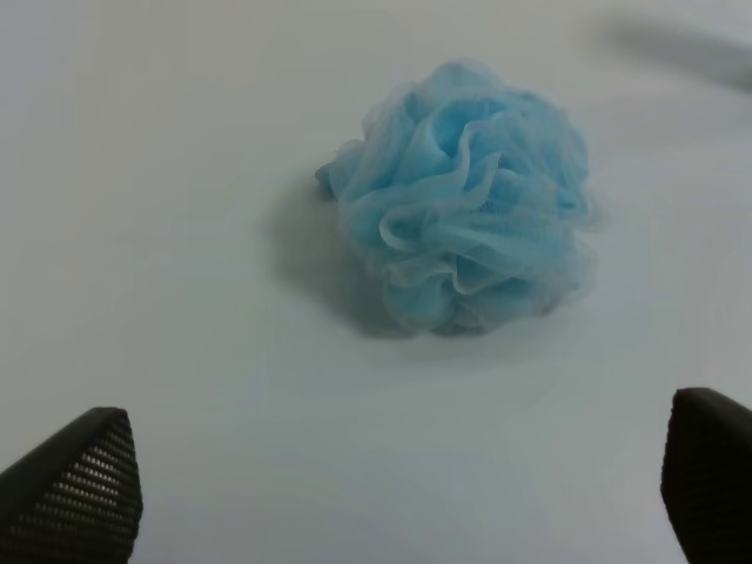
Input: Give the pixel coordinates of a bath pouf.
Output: (464, 200)
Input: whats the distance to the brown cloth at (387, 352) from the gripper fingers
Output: Brown cloth not found.
